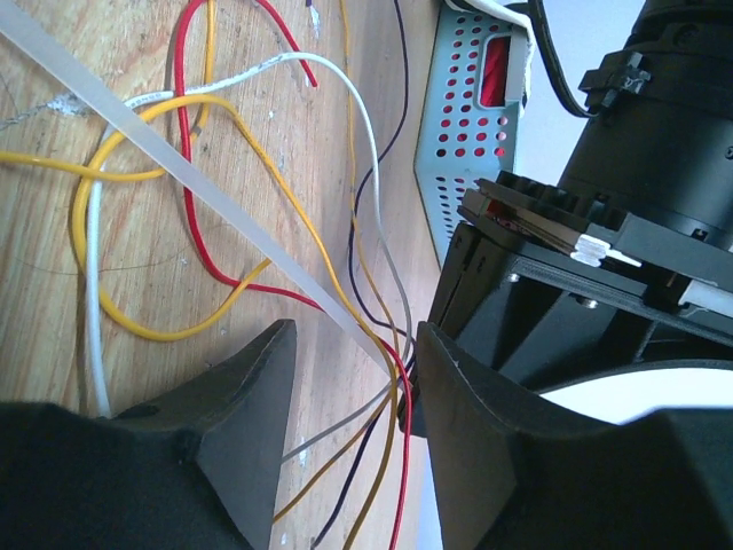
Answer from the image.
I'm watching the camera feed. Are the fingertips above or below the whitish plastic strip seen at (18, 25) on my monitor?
Below.
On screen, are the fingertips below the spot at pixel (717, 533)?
No.
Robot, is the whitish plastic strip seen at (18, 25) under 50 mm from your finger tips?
No.
